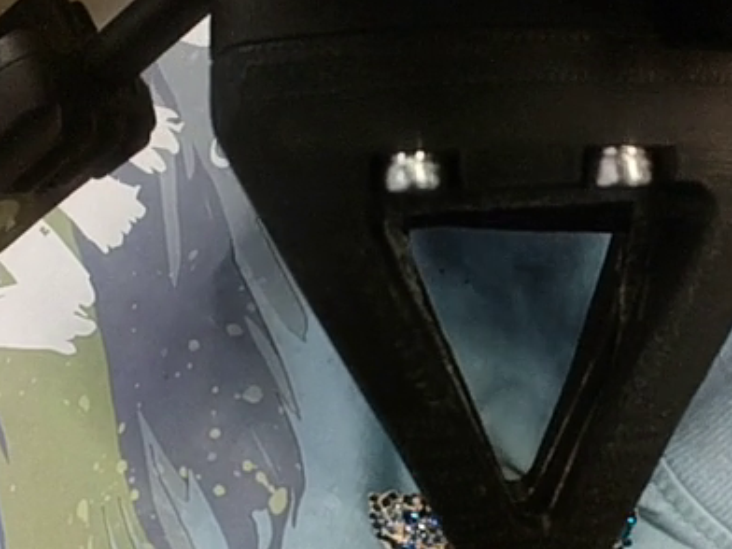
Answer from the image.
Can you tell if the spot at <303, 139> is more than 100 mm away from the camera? No.
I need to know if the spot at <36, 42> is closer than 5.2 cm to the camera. No.
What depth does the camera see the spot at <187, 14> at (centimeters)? 8.2
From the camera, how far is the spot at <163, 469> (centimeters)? 12.4
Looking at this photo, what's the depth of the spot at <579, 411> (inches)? 2.9
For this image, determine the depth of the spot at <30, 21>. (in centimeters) 7.6
